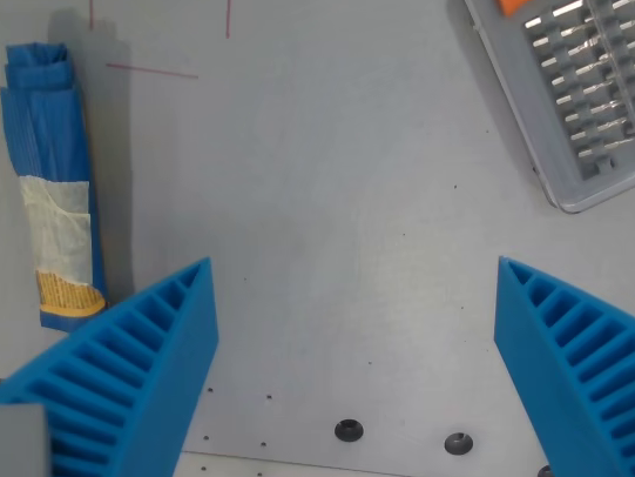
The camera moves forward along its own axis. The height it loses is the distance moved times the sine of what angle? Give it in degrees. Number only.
67
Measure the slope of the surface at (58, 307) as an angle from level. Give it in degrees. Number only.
20
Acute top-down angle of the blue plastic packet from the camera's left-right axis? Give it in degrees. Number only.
88
